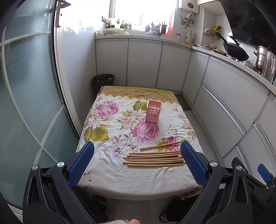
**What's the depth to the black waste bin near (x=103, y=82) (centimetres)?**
103.5 centimetres from the camera.

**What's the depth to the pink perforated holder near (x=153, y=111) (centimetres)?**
54.4 centimetres from the camera.

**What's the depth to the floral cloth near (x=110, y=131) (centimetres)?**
52.0 centimetres from the camera.

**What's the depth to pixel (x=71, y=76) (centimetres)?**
65.4 centimetres from the camera.

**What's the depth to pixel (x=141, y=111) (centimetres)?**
66.5 centimetres from the camera.

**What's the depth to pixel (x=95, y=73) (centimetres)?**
119.7 centimetres from the camera.

